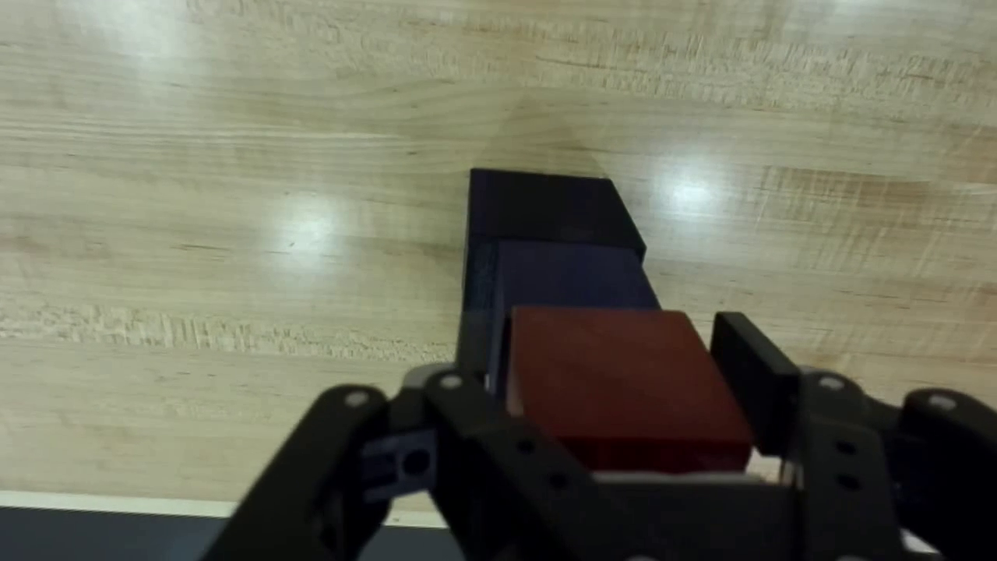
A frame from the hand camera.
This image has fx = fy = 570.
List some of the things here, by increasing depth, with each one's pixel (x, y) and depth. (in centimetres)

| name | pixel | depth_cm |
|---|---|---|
| dark blue block | [526, 273] | 18.7 |
| black block | [531, 206] | 23.1 |

